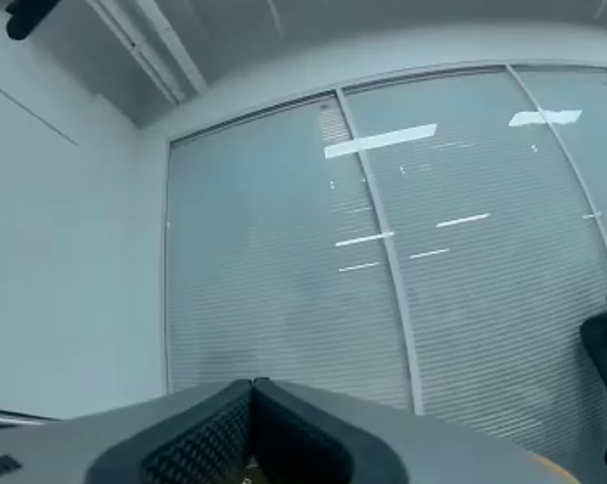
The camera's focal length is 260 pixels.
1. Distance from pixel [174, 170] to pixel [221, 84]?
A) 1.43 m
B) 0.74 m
B
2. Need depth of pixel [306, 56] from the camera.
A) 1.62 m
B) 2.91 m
A
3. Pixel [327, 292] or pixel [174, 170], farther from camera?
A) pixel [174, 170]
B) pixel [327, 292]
A
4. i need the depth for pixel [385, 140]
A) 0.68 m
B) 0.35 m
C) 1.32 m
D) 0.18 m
C
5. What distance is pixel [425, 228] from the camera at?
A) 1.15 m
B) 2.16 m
A
